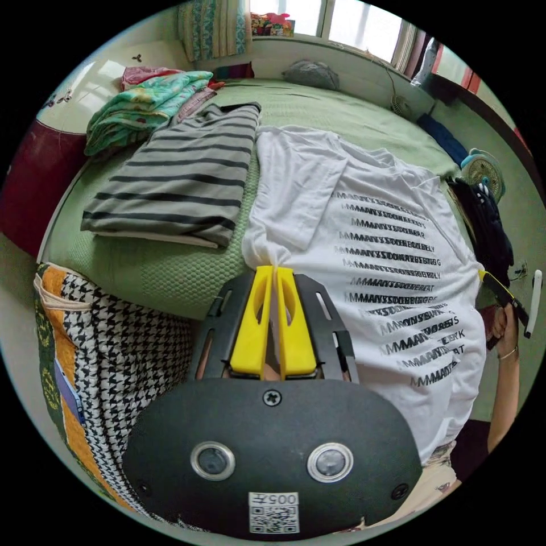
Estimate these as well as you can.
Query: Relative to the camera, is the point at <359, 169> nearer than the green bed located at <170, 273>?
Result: no
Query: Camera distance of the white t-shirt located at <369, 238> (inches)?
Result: 10.2 in
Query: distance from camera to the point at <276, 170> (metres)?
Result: 0.268 m
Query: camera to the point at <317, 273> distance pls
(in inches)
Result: 9.5 in
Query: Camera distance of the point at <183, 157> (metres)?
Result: 0.223 m
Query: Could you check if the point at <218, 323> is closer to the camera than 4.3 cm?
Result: no
